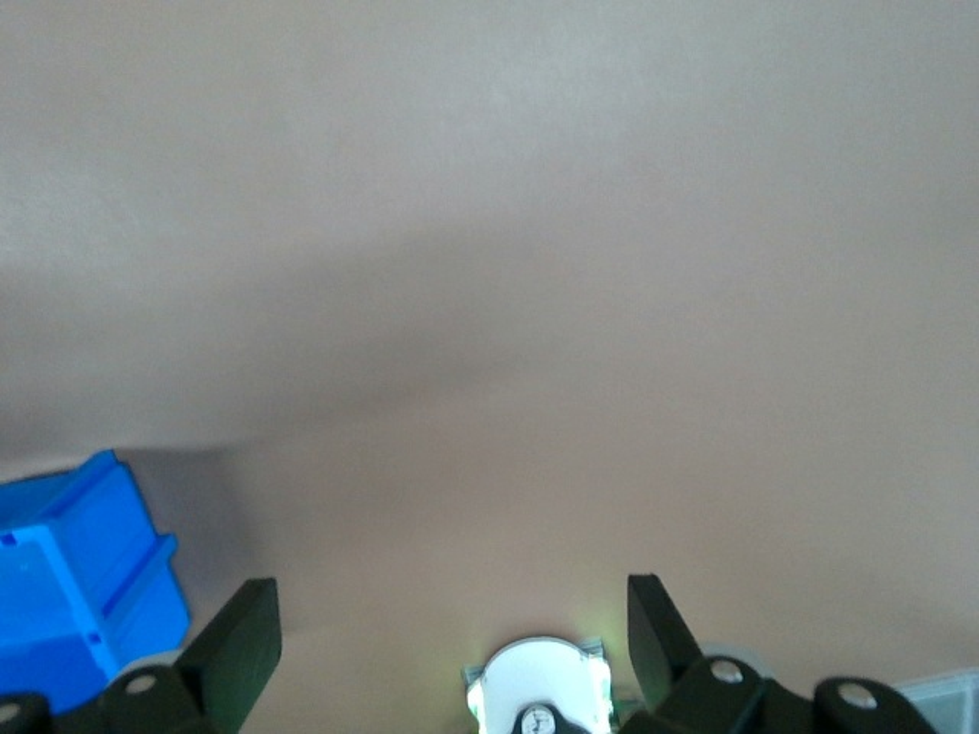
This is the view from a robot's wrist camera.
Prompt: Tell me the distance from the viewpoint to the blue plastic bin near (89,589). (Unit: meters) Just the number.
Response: 0.530

